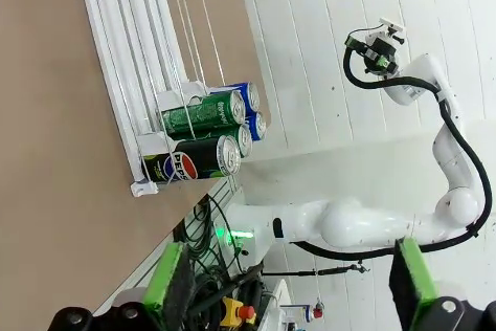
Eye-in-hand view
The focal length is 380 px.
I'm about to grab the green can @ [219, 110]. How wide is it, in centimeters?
4.2 centimeters
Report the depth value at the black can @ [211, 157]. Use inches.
19.1 inches
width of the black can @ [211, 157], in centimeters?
5.2 centimeters
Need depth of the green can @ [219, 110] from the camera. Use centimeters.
54.3 centimeters
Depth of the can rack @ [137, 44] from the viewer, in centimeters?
57.0 centimeters
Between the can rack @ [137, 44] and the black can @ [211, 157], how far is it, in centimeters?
22.5 centimeters
